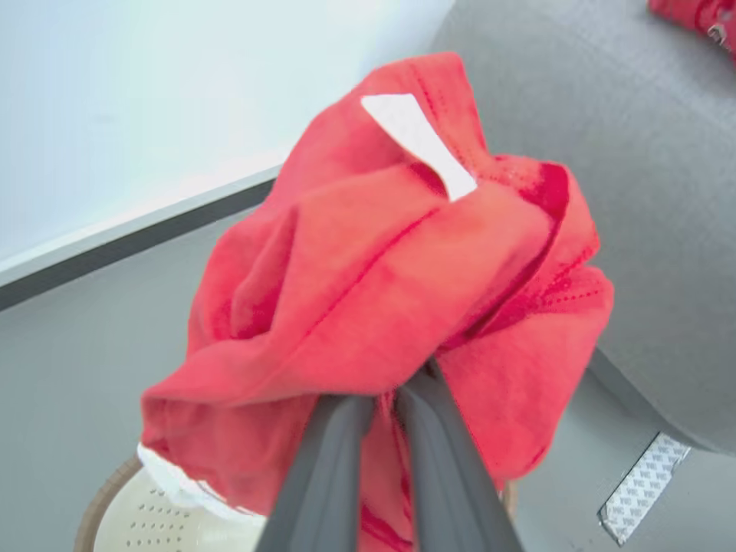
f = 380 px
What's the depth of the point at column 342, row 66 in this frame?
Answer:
537 mm
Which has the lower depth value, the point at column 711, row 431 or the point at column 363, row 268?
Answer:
the point at column 363, row 268
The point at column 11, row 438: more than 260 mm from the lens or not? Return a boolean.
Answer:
true
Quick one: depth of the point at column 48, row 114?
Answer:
376 mm
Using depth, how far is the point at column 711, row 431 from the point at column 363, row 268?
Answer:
456 mm
